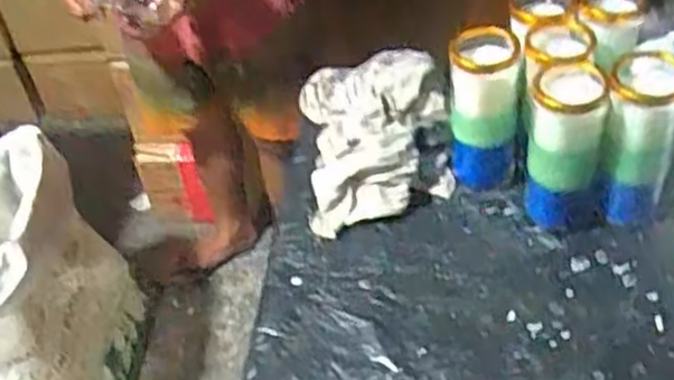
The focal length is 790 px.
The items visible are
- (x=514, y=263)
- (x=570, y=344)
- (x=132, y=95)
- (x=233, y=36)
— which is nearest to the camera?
(x=570, y=344)

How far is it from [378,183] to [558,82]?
8.84 inches

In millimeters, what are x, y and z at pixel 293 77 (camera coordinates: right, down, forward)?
(-79, -205, 1445)

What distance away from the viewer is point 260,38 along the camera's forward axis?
1412 millimetres

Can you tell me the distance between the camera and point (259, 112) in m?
1.47

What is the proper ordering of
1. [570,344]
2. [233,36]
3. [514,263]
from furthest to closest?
[233,36] → [514,263] → [570,344]

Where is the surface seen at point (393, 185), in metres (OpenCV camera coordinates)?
(0.065, -0.005, 0.910)

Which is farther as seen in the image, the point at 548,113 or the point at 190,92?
the point at 190,92

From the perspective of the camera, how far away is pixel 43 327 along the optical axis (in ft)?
4.33

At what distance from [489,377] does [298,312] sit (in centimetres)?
20.8

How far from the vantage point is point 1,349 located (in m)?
1.28

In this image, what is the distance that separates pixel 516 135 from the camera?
35.36 inches

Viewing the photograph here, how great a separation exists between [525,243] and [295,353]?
0.939ft

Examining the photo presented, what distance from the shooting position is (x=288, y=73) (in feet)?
4.74

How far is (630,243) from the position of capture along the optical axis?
86.6cm

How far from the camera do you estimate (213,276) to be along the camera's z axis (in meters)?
1.91

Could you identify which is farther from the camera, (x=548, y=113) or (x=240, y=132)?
(x=240, y=132)

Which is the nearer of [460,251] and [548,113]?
[548,113]

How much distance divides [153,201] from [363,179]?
134.5 cm

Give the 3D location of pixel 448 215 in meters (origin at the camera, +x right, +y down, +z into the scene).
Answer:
(0.129, 0.030, 0.922)

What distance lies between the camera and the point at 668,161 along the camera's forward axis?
0.85 meters

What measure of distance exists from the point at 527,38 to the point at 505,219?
204 millimetres

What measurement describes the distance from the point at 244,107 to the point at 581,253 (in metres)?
0.78
